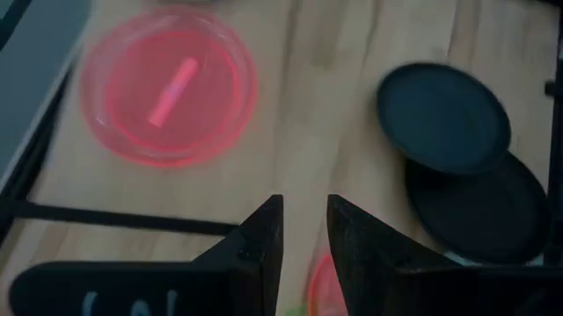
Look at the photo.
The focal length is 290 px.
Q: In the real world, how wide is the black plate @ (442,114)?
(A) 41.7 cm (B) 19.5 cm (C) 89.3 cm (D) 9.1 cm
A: (B) 19.5 cm
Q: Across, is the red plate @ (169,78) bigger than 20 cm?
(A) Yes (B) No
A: (B) No
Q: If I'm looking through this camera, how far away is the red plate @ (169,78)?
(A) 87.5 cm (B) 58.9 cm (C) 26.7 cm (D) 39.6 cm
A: (C) 26.7 cm
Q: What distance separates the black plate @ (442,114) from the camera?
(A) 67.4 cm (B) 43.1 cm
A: (B) 43.1 cm
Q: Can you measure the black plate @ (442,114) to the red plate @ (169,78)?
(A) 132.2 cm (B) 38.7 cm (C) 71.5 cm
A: (B) 38.7 cm
